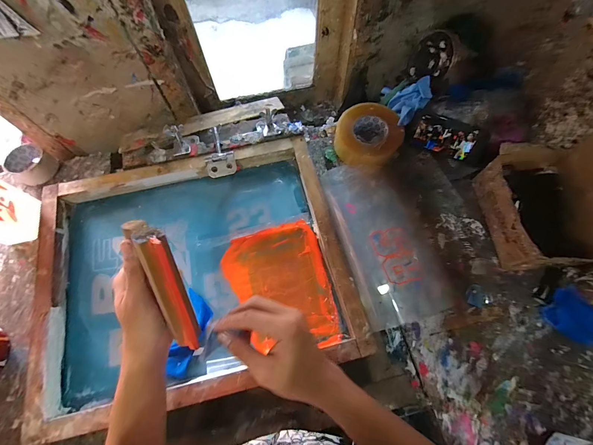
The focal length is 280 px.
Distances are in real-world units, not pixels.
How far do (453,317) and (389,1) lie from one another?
63.9 cm

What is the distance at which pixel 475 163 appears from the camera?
616mm

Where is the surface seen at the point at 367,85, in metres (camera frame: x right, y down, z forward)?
(0.188, -0.364, 0.752)

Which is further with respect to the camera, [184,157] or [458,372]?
[184,157]

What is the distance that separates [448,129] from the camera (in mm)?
605

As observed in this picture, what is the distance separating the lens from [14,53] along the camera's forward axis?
1.639 feet

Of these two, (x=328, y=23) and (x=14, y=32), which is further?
(x=328, y=23)

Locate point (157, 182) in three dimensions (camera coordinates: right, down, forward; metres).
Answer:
(-0.298, -0.087, 0.607)

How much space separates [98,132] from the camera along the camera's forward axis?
0.681 metres

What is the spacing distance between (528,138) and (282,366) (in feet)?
2.213

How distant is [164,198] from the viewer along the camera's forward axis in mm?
620

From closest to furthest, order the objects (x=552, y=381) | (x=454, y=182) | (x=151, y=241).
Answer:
(x=151, y=241) → (x=552, y=381) → (x=454, y=182)

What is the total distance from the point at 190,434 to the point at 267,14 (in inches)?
79.27

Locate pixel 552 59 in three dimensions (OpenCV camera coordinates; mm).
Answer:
(478, -305, 528)

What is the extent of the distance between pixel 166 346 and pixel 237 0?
6.720 feet

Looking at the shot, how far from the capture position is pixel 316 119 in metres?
0.857

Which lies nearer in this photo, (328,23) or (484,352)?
(484,352)

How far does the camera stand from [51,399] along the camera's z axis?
0.454 metres

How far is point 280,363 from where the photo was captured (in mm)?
292

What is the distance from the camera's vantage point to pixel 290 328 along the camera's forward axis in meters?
0.294

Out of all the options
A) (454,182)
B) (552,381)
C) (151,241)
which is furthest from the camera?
(454,182)

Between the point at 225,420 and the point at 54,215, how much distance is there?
523 mm

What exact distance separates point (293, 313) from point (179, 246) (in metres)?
0.352
